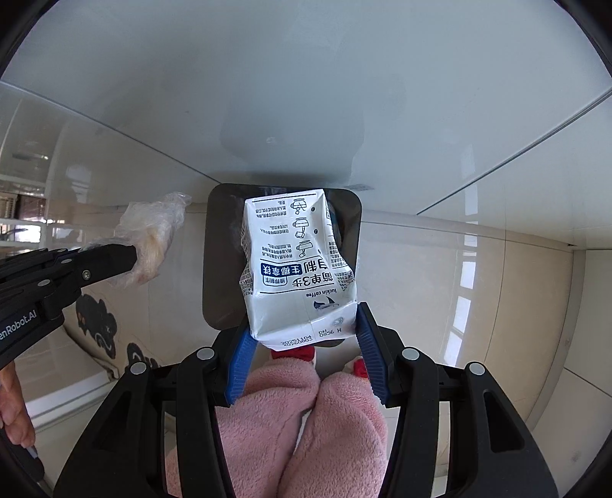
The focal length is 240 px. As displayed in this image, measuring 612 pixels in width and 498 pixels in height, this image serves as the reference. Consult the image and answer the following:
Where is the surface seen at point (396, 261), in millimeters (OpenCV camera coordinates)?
(231, 24, 568)

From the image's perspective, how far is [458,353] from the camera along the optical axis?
0.544m

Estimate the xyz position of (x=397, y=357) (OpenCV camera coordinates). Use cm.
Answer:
(3.2, 3.7, 7.3)

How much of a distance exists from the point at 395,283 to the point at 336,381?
28.4 centimetres

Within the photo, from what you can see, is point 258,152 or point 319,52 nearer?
point 319,52

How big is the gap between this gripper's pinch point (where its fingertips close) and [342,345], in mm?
518

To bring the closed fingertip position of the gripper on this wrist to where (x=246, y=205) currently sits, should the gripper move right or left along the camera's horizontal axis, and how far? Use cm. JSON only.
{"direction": "left", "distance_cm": 3.4}

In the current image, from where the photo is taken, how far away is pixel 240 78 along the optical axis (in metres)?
0.109

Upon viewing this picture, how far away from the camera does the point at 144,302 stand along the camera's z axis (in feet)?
2.389

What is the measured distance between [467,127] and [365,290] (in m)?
0.499

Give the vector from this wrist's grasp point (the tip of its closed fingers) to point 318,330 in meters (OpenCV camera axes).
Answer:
(0.005, -0.002, -0.029)

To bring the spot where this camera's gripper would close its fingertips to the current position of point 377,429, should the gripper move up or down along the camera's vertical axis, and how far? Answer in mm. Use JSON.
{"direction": "down", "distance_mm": 298}

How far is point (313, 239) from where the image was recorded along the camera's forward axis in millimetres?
128

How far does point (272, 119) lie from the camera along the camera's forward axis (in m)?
0.163

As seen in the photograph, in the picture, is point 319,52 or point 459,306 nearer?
point 319,52

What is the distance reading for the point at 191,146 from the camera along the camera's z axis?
0.709ft

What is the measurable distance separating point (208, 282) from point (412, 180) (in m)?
0.300

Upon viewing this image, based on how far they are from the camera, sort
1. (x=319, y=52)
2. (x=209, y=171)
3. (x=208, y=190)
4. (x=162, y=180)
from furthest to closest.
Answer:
(x=208, y=190) > (x=162, y=180) > (x=209, y=171) > (x=319, y=52)

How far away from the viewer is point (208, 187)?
1.393 feet

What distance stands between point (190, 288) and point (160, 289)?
0.145 meters

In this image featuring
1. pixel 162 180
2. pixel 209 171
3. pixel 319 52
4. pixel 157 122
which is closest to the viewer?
pixel 319 52

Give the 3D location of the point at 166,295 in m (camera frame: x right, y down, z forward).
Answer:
(-0.479, 0.149, 0.702)

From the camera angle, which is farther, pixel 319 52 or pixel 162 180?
pixel 162 180

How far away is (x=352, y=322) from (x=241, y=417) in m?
0.367

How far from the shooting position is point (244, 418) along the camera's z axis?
1.077 ft

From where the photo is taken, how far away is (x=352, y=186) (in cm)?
34.3

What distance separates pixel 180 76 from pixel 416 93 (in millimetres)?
143
